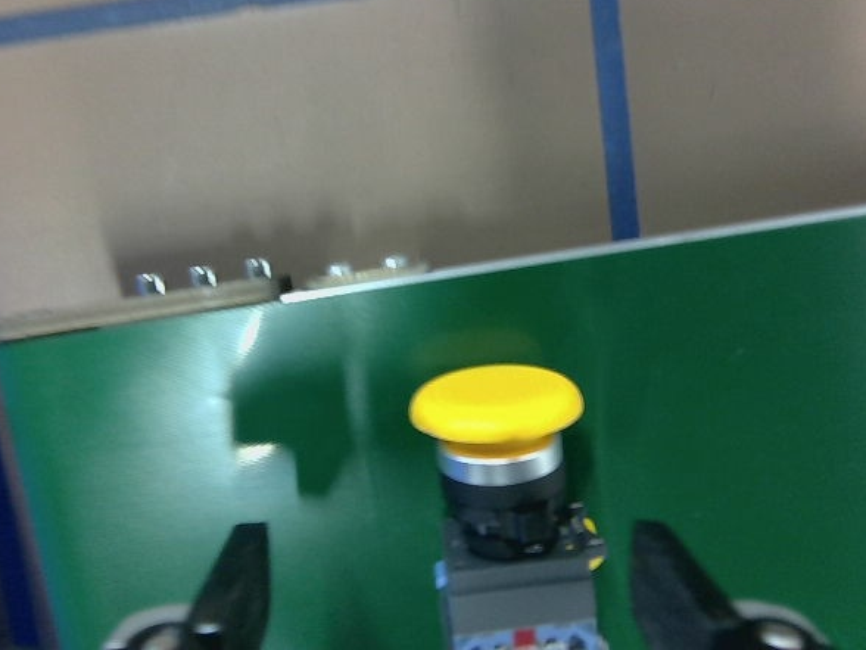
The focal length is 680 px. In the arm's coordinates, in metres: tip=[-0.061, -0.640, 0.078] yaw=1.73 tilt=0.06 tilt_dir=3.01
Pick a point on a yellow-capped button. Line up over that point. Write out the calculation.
Yellow-capped button: at (513, 406)
Spot straight below the gripper: (453, 525)
Error right in the picture ≈ 0.014 m
Error up in the picture ≈ 0.031 m
Picture right, in the arm's axes = (cos(yaw), sin(yaw)) = (cos(1.73), sin(1.73)) = (-0.159, 0.987)
Picture up, in the arm's axes = (-sin(yaw), cos(yaw)) = (-0.987, -0.159)
Move = error right × picture right + error up × picture up = 0.014 × (-0.159, 0.987) + 0.031 × (-0.987, -0.159) = (-0.033, 0.009) m
Goal = tip + move = (-0.061, -0.640) + (-0.033, 0.009) = (-0.094, -0.631) m
Length of the move = √((-0.033)² + 0.009²) = 0.034 m
Lined up to begin with (within 0.02 m)? 0.034 ≥ 0.02, so no
